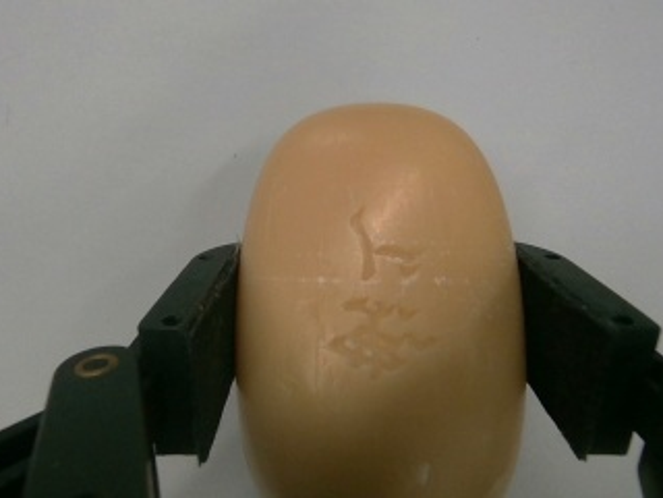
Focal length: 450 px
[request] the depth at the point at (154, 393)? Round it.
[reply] approximately 7cm
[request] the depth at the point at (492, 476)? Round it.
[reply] approximately 7cm
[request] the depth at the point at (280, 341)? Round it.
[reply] approximately 7cm
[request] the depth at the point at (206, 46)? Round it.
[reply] approximately 16cm
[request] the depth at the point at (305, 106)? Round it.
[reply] approximately 15cm
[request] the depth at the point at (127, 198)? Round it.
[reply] approximately 14cm
